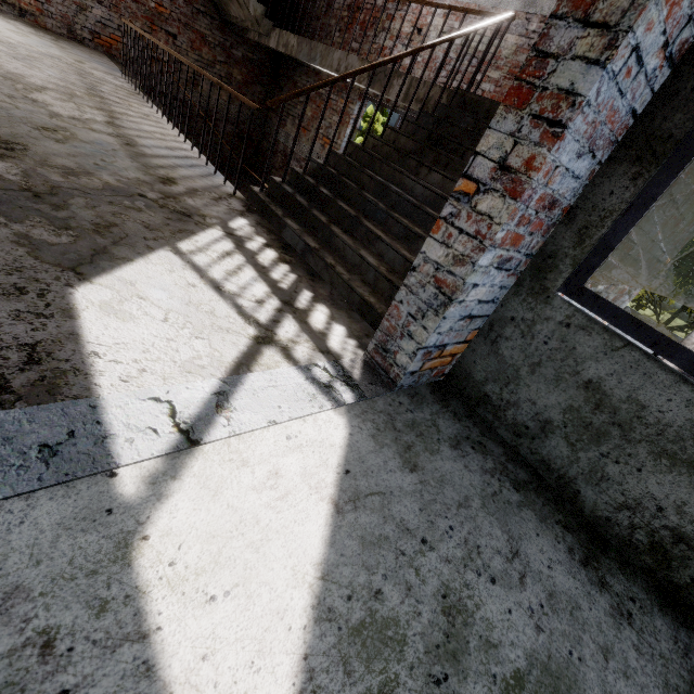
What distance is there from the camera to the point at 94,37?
24.1 ft

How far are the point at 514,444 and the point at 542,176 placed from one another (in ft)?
4.57

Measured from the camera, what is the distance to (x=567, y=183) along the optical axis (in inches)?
59.9

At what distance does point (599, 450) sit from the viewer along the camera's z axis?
169 cm

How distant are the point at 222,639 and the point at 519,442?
1712mm

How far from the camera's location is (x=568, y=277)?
5.71 ft

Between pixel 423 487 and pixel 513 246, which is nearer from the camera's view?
pixel 423 487

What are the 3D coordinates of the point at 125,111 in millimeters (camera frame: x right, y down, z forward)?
(-2813, -2992, 4402)

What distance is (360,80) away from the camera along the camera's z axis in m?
5.42

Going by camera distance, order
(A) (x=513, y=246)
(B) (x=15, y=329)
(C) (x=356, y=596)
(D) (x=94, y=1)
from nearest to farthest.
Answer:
(C) (x=356, y=596), (B) (x=15, y=329), (A) (x=513, y=246), (D) (x=94, y=1)

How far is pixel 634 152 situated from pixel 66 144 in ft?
12.7

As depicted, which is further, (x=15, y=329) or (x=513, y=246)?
(x=513, y=246)

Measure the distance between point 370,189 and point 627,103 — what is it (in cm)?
227

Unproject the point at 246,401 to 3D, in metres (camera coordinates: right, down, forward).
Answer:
(-0.42, 0.23, 1.46)

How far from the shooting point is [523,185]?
1363 millimetres

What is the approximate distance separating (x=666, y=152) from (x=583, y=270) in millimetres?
527

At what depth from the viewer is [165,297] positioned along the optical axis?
1789mm

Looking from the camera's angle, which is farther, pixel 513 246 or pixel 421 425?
pixel 421 425

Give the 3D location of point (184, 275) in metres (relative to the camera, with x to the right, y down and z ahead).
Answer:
(-0.94, -0.41, 2.02)

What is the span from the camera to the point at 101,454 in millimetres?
1066

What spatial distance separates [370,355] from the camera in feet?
6.74

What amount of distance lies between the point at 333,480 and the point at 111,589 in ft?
2.37

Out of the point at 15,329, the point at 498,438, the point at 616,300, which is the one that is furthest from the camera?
the point at 616,300
